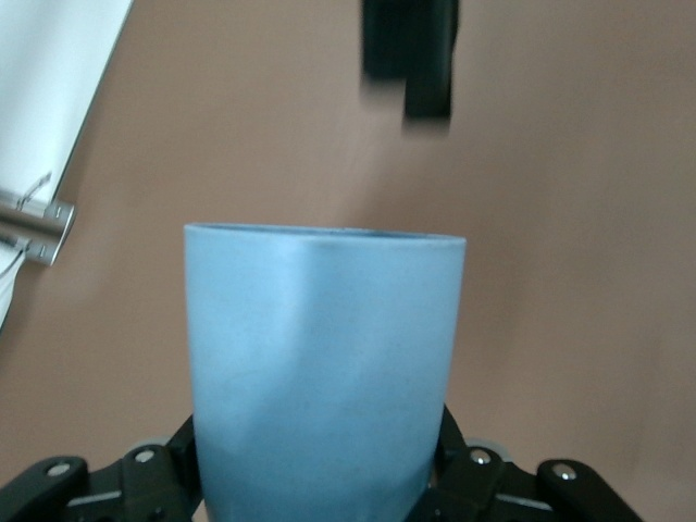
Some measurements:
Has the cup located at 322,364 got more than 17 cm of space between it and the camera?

no

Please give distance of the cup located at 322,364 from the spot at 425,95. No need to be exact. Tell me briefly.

Around 21 cm, point to point.

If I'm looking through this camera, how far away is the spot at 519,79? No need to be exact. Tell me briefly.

Roughly 59 cm.

